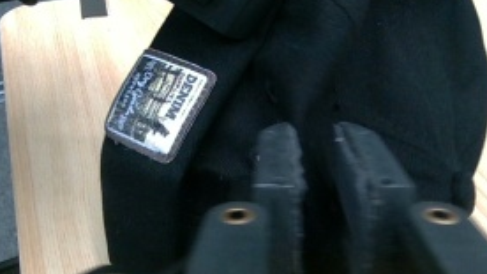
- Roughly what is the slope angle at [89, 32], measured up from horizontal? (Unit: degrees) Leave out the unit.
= 0
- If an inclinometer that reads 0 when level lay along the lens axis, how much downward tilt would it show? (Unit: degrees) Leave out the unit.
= 50
